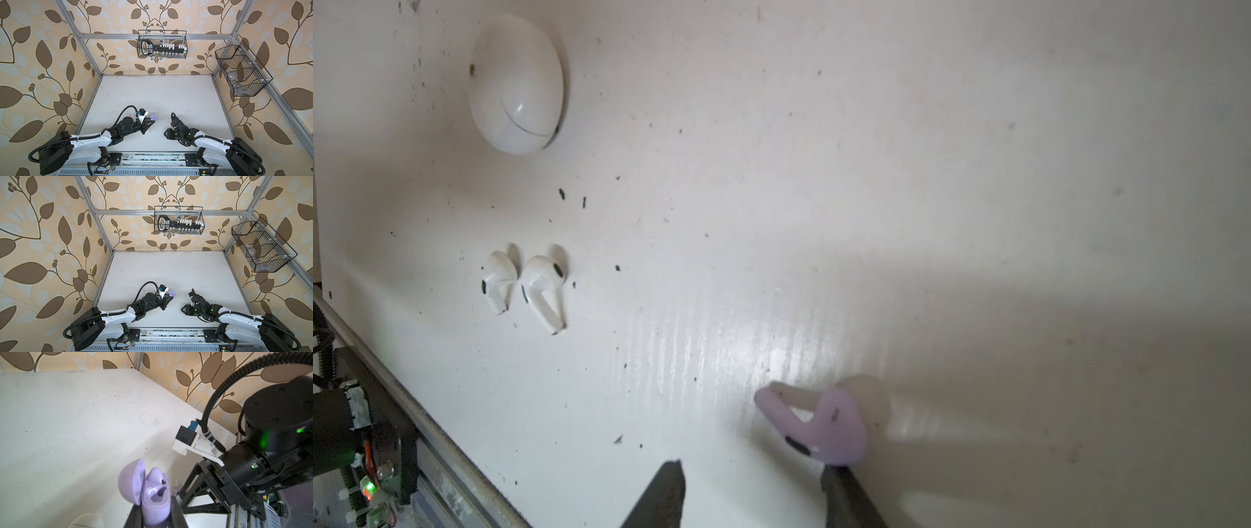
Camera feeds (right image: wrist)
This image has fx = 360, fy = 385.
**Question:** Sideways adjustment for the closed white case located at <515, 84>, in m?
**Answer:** left 0.086 m

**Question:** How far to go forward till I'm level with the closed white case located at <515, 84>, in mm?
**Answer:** 88 mm

